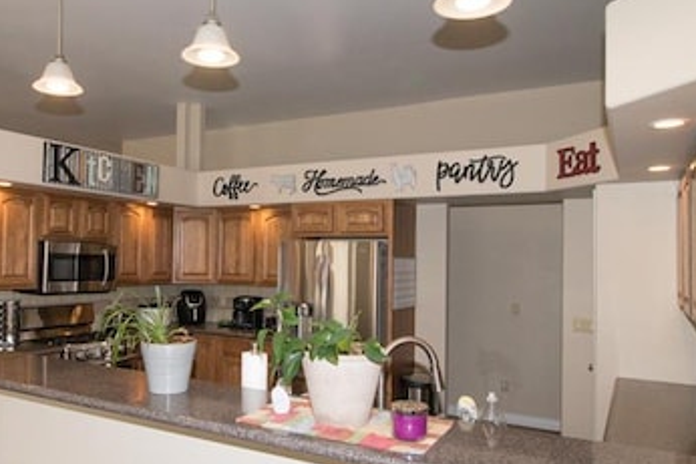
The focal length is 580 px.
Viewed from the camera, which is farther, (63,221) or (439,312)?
(439,312)

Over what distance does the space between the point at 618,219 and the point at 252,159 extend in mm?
3967

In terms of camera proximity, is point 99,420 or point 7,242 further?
point 7,242

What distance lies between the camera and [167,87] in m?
5.28

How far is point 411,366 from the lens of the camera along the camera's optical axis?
562 centimetres

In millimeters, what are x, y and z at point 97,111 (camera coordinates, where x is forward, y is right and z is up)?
(6107, -2800, 1347)

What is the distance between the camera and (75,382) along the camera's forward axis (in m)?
2.14

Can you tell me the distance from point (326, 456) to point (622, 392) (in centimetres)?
263

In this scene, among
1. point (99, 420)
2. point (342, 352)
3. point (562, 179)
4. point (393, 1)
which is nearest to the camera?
point (342, 352)

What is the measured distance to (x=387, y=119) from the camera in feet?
20.3

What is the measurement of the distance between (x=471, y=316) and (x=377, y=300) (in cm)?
174

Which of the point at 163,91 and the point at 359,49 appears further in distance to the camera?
the point at 163,91

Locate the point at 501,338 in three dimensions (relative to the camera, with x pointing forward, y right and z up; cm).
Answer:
(639, 156, -114)

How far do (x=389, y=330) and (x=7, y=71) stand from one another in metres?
4.09

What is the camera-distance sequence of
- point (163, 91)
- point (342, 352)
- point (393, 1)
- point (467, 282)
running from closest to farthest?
point (342, 352), point (393, 1), point (163, 91), point (467, 282)

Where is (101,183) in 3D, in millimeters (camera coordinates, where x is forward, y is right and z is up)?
(4561, -2066, 405)

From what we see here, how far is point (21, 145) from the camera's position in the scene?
12.6 feet

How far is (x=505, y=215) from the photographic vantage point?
6430 millimetres

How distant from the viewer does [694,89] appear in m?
1.90

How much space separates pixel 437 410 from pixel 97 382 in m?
1.33

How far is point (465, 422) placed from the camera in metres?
1.92

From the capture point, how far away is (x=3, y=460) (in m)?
2.45

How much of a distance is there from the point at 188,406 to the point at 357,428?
0.59 meters
